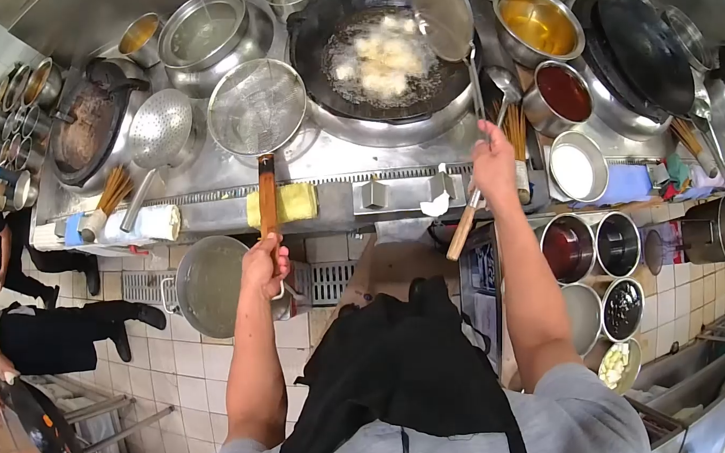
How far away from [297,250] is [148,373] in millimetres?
1168

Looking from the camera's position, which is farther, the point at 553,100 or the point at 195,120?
the point at 195,120

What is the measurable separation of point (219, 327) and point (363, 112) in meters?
0.75

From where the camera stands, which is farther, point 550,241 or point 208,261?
point 208,261

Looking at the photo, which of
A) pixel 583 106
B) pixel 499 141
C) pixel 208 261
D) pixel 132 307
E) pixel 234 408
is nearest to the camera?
pixel 234 408

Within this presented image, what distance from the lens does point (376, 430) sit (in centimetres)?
26.8

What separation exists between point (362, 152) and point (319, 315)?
0.90 m

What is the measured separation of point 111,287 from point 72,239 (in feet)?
3.39

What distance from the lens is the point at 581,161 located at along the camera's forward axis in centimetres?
65.3

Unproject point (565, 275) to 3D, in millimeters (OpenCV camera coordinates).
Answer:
(464, 110, 639)

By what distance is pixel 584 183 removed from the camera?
661 mm

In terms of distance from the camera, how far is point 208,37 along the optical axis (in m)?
0.76

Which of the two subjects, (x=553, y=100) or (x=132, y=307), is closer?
(x=553, y=100)

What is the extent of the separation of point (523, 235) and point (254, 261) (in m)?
0.44

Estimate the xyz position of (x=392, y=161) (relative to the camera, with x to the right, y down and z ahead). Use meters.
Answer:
(0.079, -0.167, 0.829)

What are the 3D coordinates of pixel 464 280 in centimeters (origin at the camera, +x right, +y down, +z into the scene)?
(39.9, 20.7, 122.4)

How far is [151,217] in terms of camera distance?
2.382ft

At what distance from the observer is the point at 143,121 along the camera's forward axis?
32.34 inches

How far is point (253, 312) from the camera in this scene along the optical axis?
51.7cm

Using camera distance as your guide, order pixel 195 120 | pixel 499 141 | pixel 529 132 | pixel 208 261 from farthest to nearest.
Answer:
pixel 208 261 > pixel 195 120 > pixel 529 132 > pixel 499 141

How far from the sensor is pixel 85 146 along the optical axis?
920 millimetres

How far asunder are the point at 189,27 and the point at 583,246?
1.24 m

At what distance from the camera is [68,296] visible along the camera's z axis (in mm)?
1470
